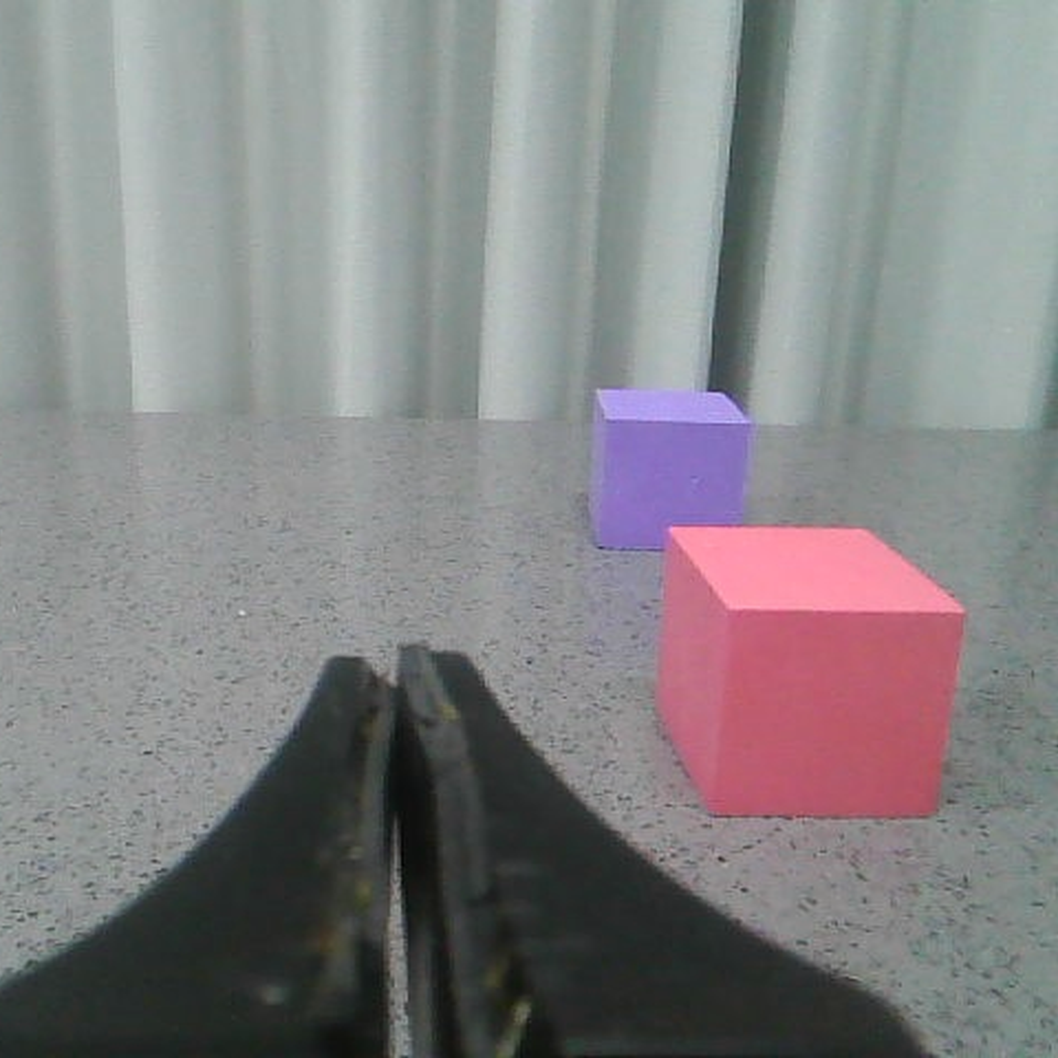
How much distance separates the camera from the pinkish-red cube?
Answer:
278 millimeters
For a two-finger grasp, how wide is the pinkish-red cube?
Answer:
84 millimeters
